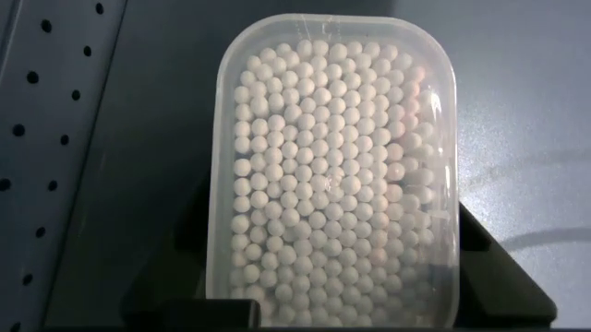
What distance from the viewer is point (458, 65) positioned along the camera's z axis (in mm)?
183

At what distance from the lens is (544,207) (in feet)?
0.590

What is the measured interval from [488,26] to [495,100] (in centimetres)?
4.5

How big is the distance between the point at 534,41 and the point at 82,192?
29.3 centimetres

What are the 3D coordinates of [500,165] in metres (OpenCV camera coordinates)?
(0.119, -0.003, 0.181)

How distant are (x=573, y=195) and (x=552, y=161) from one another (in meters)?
0.023

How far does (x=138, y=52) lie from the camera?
187mm

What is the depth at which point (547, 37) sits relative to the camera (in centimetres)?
18.2

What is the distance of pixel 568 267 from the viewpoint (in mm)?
178

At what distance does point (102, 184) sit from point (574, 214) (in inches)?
11.22

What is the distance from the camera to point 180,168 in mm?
183

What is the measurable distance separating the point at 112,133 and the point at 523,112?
0.250 metres

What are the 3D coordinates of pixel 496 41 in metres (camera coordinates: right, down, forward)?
(0.117, -0.077, 0.184)

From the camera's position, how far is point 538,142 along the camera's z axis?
7.10 inches

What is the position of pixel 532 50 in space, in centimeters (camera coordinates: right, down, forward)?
(13.7, -7.1, 18.2)

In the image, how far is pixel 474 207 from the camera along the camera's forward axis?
18.1 cm

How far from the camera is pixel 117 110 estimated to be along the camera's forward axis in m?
0.192

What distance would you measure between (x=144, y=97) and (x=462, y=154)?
0.191 meters
